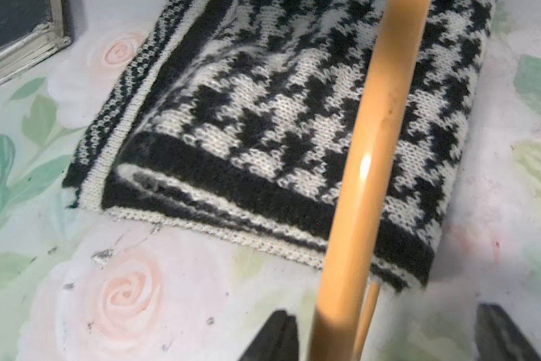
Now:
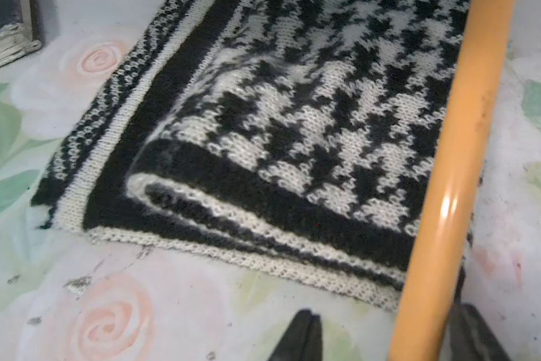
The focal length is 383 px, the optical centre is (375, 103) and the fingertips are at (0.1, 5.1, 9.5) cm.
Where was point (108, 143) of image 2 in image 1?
[122, 131]
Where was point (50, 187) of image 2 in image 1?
[76, 171]
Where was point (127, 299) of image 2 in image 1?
[141, 270]
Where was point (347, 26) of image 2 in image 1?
[326, 12]
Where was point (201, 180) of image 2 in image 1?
[176, 169]
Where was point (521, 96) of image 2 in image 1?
[514, 72]
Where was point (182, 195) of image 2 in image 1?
[162, 182]
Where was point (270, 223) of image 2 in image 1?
[240, 207]
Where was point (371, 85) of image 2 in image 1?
[347, 71]
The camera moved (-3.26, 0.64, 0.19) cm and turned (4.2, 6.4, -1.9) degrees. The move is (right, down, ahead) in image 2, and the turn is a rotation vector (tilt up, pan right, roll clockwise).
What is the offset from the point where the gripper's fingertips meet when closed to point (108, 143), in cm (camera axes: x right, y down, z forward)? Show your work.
In image 1: (122, 131)
Lens distortion: small
Corrected for the turn = (122, 131) rotated by (-4.2, -6.4, 1.9) degrees = (52, 153)
Parallax in x = 52 - 108 = -56 px
Pixels from centre = 52 - 375 = -323 px
Depth = (focal length * move right - pixels from centre * move ahead) / parallax = (383 * (-3.26) - (-323) * 0.19) / (-56) = (-1248.58 - (-61.37)) / (-56) = -1187.21 / (-56) = 21.2 cm
Right of the camera: about -14.8 cm
Down from the camera: about 2.0 cm
Offset = (right, down, depth) - fingertips = (-14.8, 2.0, 21.2) - (0.1, 5.1, 9.5) = (-14.9, -3.1, 11.7) cm
Between the fingers? no
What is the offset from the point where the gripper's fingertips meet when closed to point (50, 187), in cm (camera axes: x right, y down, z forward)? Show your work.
In image 1: (76, 171)
Lens distortion: small
Corrected for the turn = (76, 171) rotated by (-4.2, -6.4, 1.9) degrees = (-9, 197)
Parallax in x = -9 - 50 = -59 px
Pixels from centre = -9 - 375 = -384 px
Depth = (focal length * move right - pixels from centre * move ahead) / parallax = (383 * (-3.26) - (-384) * 0.19) / (-59) = (-1248.58 - (-72.96)) / (-59) = -1175.62 / (-59) = 19.9 cm
Right of the camera: about -17.0 cm
Down from the camera: about 4.0 cm
Offset = (right, down, depth) - fingertips = (-17.0, 4.0, 19.9) - (0.1, 5.1, 9.5) = (-17.1, -1.1, 10.4) cm
Between the fingers? no
